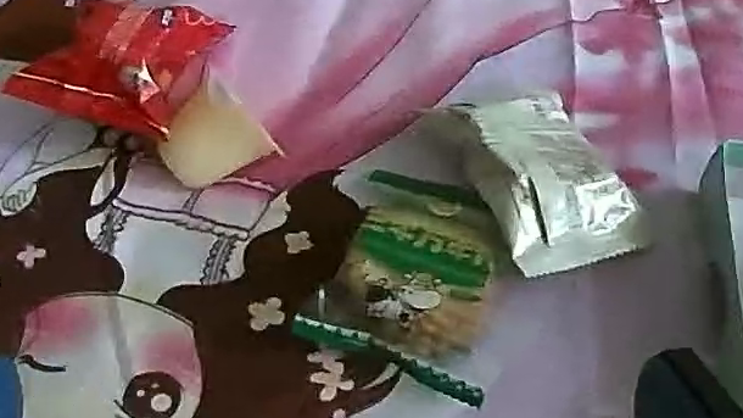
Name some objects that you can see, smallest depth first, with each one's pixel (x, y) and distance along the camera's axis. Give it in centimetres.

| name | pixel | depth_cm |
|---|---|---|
| green snack packet | [413, 283] | 23.5 |
| silver snack packet | [557, 204] | 24.7 |
| beige snack piece | [212, 137] | 27.5 |

